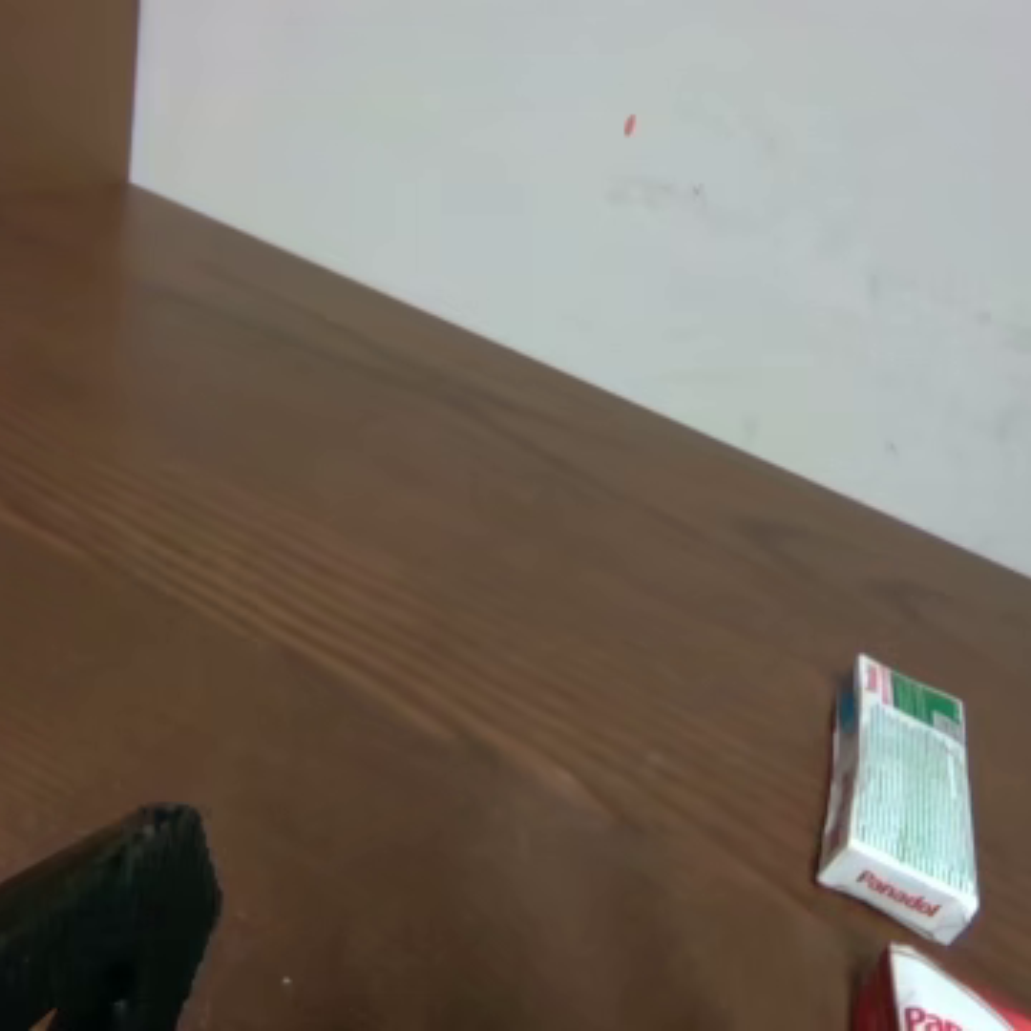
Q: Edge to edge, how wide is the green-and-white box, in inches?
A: 2.0
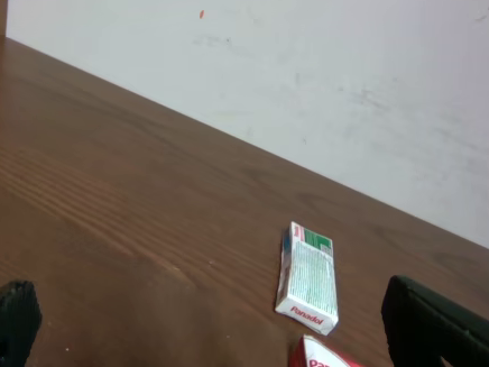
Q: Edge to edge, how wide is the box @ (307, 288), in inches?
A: 2.0
